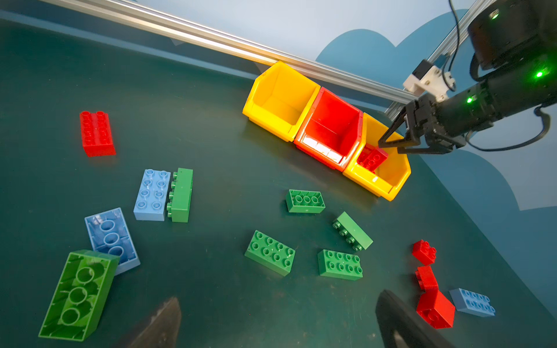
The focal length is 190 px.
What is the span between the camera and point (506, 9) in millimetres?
227

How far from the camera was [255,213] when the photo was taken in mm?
309

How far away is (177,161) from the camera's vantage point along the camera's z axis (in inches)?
12.22

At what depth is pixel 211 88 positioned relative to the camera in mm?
448

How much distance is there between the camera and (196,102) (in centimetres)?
40.2

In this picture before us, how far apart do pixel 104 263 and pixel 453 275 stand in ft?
1.901

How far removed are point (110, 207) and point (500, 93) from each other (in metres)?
0.503

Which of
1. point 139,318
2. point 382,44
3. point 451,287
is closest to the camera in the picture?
point 139,318

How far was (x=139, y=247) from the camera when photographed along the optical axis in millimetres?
229

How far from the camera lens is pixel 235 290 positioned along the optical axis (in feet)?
0.788

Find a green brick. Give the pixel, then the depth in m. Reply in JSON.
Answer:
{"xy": [270, 252], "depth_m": 0.262}

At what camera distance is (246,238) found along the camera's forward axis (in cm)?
28.1

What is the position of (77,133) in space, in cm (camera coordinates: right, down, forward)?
(-27.9, -7.8, 27.7)

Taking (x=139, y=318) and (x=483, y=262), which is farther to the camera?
(x=483, y=262)

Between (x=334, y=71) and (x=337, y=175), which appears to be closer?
(x=337, y=175)

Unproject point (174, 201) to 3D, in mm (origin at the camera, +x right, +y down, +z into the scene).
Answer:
(-122, 12, 240)

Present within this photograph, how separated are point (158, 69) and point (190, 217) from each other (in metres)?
0.343

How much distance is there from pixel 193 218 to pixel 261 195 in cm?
11.3
